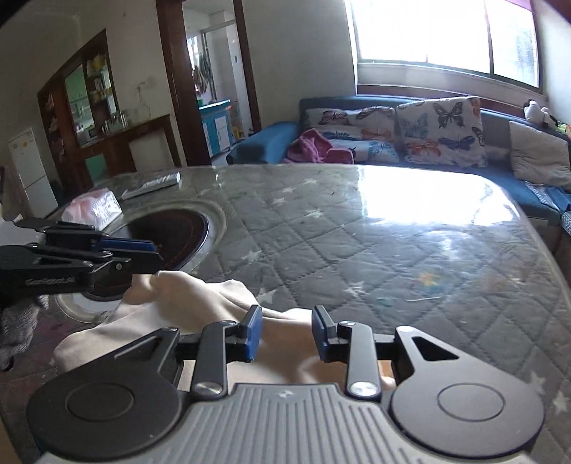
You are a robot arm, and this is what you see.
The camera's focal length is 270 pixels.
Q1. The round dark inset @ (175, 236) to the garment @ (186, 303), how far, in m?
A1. 0.222 meters

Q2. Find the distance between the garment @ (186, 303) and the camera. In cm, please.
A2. 18.8 centimeters

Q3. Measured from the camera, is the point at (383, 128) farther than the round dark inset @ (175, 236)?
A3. Yep

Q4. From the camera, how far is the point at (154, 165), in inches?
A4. 96.4 inches

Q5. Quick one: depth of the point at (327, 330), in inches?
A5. 3.8 inches

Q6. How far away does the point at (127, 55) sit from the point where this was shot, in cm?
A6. 180.8 centimeters

